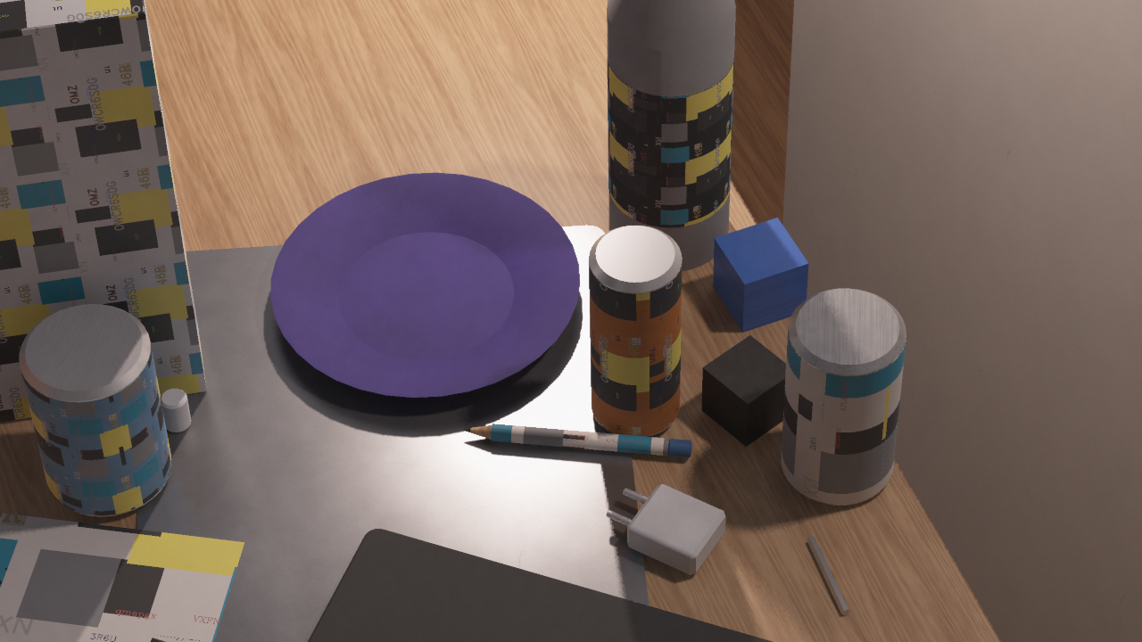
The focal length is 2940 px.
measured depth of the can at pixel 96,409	1.64 metres.
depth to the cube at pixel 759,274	1.78 metres.
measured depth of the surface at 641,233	1.68 metres.
